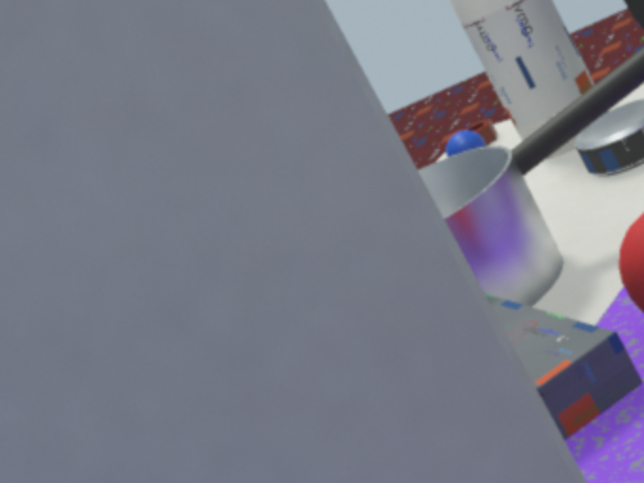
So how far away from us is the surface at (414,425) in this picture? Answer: 46.9 centimeters.
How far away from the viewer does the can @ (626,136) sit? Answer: 108.9 centimeters.
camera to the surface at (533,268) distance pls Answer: 94.8 centimeters.
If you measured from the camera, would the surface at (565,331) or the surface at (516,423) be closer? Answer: The surface at (516,423).
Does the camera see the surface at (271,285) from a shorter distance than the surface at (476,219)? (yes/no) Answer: Yes.
